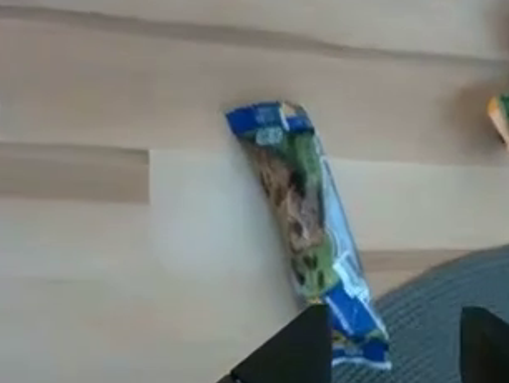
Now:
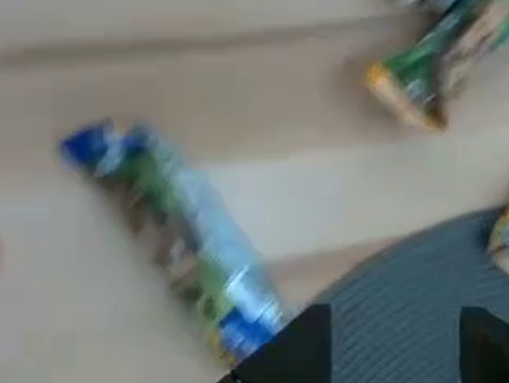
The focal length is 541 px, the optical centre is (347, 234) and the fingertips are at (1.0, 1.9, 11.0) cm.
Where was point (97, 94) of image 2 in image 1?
[264, 77]
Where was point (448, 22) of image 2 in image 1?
out of view
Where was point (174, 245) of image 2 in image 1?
[305, 218]
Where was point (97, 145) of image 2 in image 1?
[261, 121]
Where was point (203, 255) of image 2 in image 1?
[325, 232]
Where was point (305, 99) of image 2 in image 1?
[425, 116]
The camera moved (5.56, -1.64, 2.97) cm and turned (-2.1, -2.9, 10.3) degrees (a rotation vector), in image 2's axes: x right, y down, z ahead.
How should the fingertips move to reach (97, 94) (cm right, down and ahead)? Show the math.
Match in image 1: (264, 77)
Lens distortion: small
With the camera's turn undone = (264, 77) rotated by (2.1, 2.9, -10.3) degrees = (262, 72)
Shift in x = 262 - 97 = 165 px
Pixels from centre = 262 - 347 = -85 px
Depth = (focal length · move right - pixels from centre · move ahead) / shift = (541 · 5.56 - (-85) · 2.97) / 165 = (3007.96 - (-252.45)) / 165 = 3260.41 / 165 = 19.8 cm
Right of the camera = (x - centre x) · depth / focal length = (97 - 347) · 19.8 / 541 = -9.1 cm
Down from the camera = (y - centre y) · depth / focal length = (94 - 234) · 19.8 / 541 = -5.1 cm
From the fingertips = (right, down, depth) - fingertips = (-9.1, -5.1, 19.8) - (1.0, 1.9, 11.0) = (-10.1, -7.0, 8.8) cm
Would the fingertips close on that exact spot? no
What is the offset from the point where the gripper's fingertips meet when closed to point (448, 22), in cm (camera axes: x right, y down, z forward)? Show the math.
Match in image 1: out of view, so can't triangulate
Depth ≈ 21.9 cm
Right of the camera = (x - centre x) · depth / focal length = (448 - 347) · 21.9 / 541 = 4.1 cm
Down from the camera = (y - centre y) · depth / focal length = (22 - 234) · 21.9 / 541 = -8.6 cm
From the fingertips = (right, down, depth) - fingertips = (4.1, -8.6, 21.9) - (1.0, 1.9, 11.0) = (3.1, -10.5, 10.9) cm
Would the fingertips close on that exact spot? no
